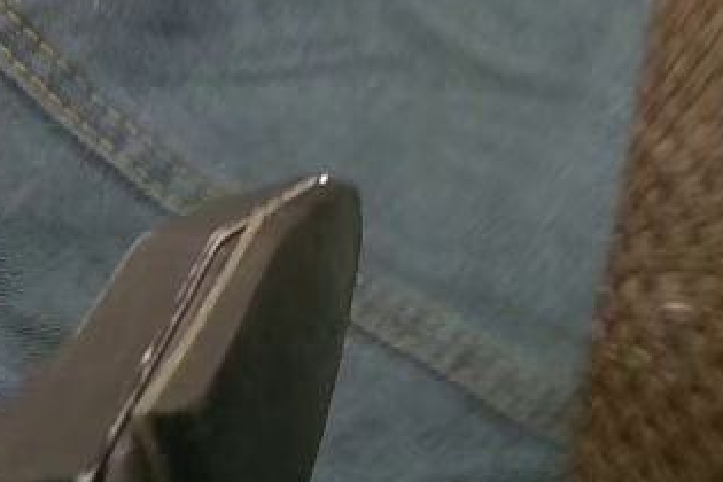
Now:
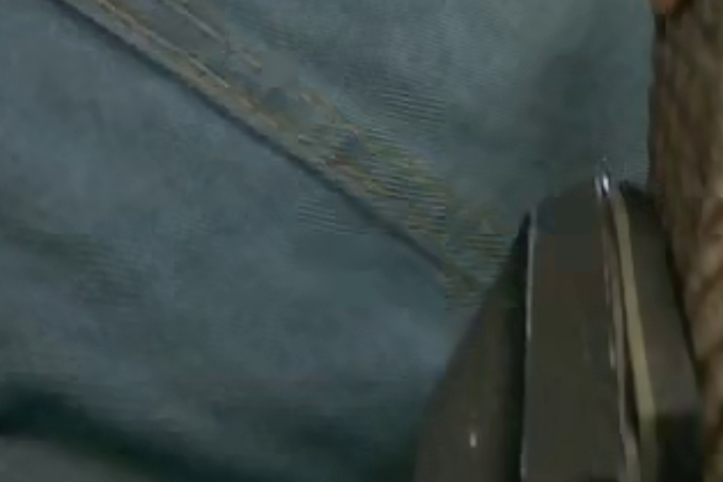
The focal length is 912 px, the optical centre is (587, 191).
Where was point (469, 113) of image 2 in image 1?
[562, 317]
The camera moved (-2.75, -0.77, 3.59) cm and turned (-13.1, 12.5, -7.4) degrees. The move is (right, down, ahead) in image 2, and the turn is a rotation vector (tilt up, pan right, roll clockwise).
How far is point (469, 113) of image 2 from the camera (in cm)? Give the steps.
In image 1: (562, 317)
Lens distortion: small
Corrected for the turn = (562, 317) rotated by (13.1, -12.5, 7.4) degrees = (356, 90)
Disparity in x = 356 - 469 = -113 px
Pixels from centre = 356 - 587 = -231 px
Depth = (focal length * move right - pixels from centre * move ahead) / disparity = (912 * (-2.75) - (-231) * 3.59) / (-113) = (-2508 - (-829.29)) / (-113) = -1678.71 / (-113) = 14.9 cm
